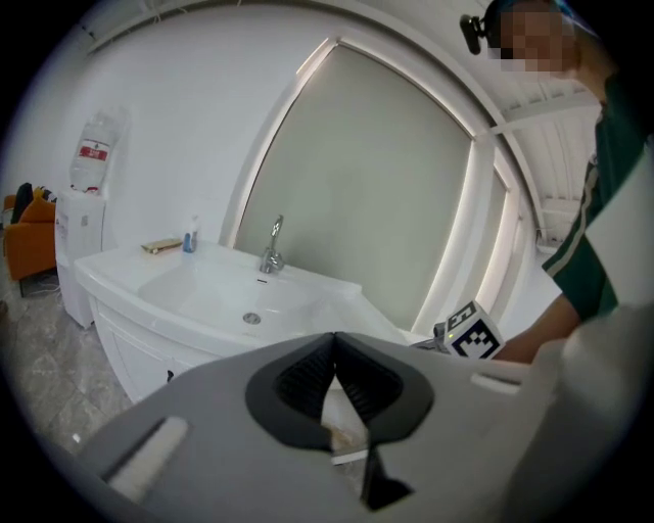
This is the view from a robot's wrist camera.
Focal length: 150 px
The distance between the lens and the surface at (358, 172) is 82.8cm.
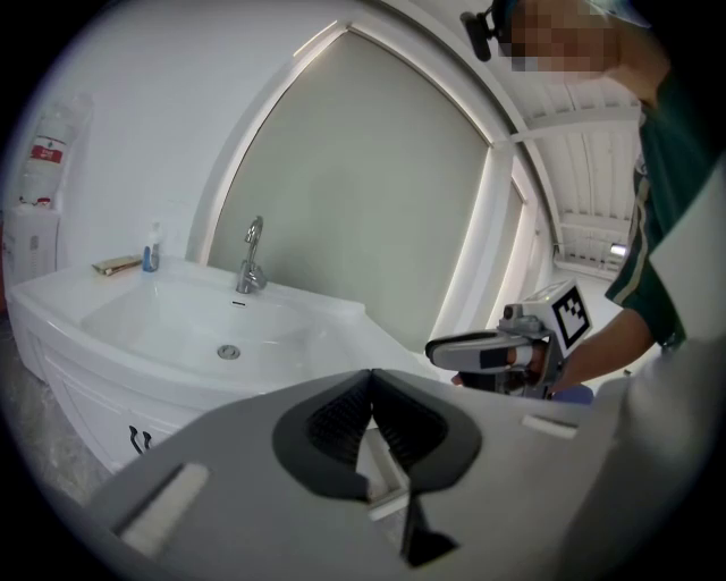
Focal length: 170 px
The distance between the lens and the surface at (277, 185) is 62.4cm.
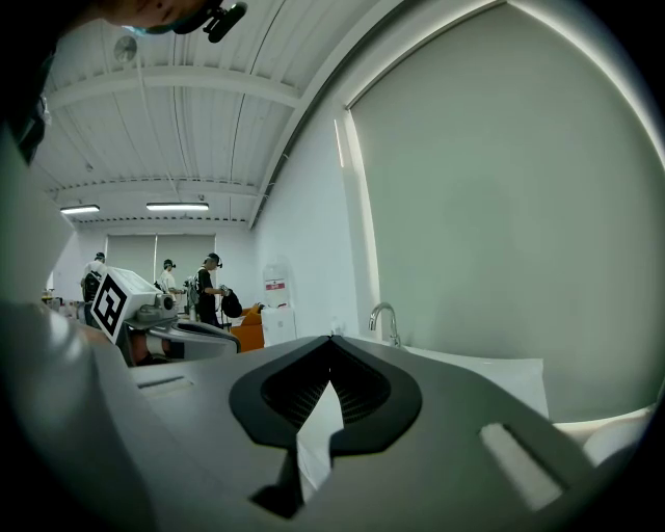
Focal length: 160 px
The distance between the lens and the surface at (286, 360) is 7.4cm.
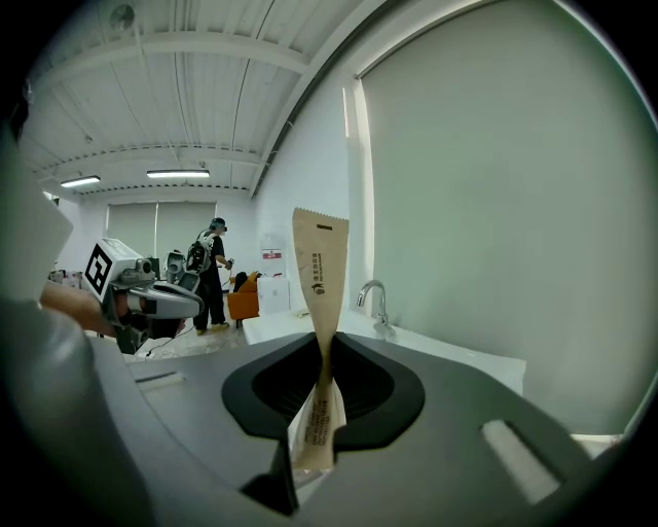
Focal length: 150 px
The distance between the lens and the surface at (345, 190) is 79.1cm.
